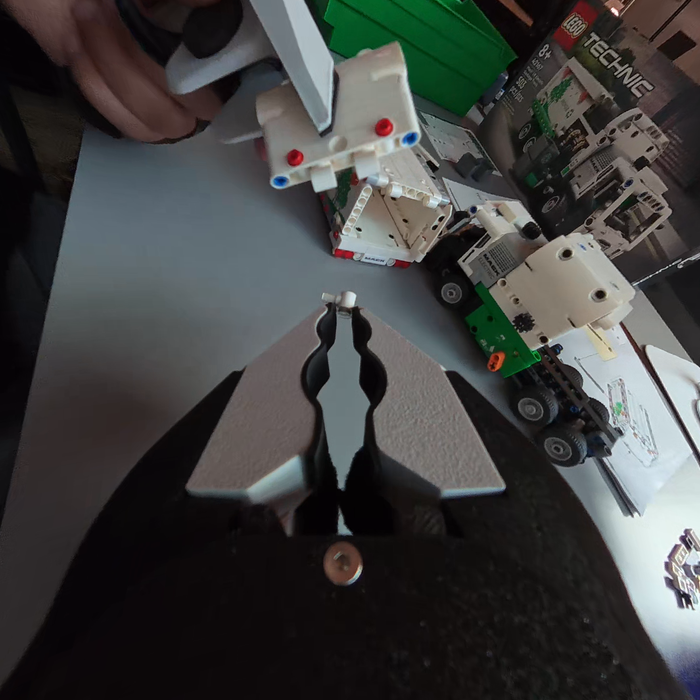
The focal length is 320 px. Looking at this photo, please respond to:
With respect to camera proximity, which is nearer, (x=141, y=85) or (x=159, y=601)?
(x=159, y=601)

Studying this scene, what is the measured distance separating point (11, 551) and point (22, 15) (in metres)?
0.231

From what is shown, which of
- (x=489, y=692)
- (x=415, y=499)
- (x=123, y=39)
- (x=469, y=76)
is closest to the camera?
(x=489, y=692)

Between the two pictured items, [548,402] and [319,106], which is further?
[548,402]

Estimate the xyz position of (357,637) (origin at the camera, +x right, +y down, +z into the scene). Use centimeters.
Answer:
(0.1, 3.8, 4.3)

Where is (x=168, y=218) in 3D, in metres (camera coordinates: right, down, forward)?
(-0.113, -0.082, 0.196)

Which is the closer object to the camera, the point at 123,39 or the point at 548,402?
the point at 123,39

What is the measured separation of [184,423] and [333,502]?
10.7 centimetres

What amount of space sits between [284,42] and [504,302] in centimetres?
20.0

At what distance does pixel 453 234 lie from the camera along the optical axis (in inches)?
10.21

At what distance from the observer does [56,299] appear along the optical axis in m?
0.148

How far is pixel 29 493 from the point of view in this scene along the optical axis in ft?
0.383

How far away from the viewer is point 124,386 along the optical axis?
0.145 metres

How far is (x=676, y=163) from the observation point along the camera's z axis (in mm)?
345

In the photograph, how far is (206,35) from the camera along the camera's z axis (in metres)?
0.114

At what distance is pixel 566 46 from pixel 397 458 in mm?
618

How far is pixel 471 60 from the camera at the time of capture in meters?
0.468

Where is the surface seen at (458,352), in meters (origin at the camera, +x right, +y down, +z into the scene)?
(0.089, 0.002, 0.261)

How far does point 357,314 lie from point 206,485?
79 mm

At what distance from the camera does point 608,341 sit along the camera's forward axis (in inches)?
14.44

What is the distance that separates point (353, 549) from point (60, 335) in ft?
0.537

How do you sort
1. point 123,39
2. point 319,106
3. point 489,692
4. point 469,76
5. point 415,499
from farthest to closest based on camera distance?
1. point 469,76
2. point 123,39
3. point 319,106
4. point 415,499
5. point 489,692

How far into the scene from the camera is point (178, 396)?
15.3 cm
